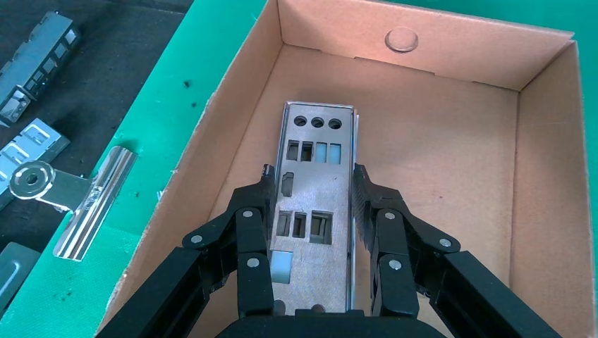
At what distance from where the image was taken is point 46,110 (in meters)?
0.322

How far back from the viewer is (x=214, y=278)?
0.113m

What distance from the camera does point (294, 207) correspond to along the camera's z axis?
0.544 feet

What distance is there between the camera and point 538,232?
15.8 centimetres

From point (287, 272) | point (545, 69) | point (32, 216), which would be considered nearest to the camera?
point (287, 272)

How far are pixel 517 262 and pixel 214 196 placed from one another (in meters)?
0.179

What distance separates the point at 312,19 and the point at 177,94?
117mm

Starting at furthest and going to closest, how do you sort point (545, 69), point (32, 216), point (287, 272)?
point (32, 216) → point (545, 69) → point (287, 272)

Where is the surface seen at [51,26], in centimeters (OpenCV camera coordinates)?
(-27.3, -16.1, 33.4)

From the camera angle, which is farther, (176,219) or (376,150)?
(376,150)

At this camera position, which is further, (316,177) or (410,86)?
(410,86)

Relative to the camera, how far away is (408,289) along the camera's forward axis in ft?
0.285

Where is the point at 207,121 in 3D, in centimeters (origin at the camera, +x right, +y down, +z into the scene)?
(-5.1, -2.8, 16.9)

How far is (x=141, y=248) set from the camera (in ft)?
0.463

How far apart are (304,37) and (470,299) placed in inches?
8.00

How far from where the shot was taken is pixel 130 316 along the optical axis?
0.078 meters

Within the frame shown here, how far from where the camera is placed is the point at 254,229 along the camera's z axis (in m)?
0.111

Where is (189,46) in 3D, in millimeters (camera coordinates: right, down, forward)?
(-93, -108, 259)

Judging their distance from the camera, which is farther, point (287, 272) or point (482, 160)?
point (482, 160)

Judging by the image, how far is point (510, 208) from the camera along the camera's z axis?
0.183m

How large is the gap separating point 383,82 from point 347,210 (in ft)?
0.362

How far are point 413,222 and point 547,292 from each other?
0.084 m

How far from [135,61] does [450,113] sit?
33.2cm
